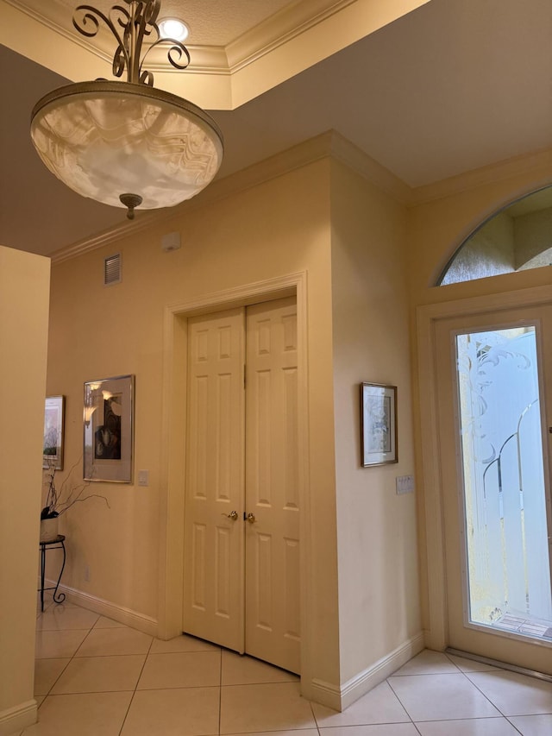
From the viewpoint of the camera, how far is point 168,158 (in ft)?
5.12

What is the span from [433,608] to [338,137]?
9.49 feet

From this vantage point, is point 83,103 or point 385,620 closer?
point 83,103

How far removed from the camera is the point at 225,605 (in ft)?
10.8

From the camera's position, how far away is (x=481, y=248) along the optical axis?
132 inches

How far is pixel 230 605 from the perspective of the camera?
3248 millimetres

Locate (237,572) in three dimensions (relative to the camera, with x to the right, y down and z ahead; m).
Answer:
(-0.24, 1.27, 3.23)

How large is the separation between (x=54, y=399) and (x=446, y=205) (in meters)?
3.56

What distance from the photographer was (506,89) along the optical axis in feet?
8.16

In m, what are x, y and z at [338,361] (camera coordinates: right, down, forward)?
(0.34, -0.04, 2.79)

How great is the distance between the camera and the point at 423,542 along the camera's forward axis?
3.34 metres

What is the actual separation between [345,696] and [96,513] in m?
2.33

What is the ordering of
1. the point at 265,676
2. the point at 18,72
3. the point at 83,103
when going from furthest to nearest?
the point at 265,676 → the point at 18,72 → the point at 83,103

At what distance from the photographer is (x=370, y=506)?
294 centimetres

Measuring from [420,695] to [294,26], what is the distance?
11.0 ft

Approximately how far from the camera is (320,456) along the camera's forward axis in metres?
2.75

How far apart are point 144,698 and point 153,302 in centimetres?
245

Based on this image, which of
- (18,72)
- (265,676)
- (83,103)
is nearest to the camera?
(83,103)

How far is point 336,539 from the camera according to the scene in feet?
8.73

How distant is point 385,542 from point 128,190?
238cm

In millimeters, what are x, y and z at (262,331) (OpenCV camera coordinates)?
(-84, -227, 3254)

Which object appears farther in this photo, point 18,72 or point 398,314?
point 398,314

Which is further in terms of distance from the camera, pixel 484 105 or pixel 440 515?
pixel 440 515
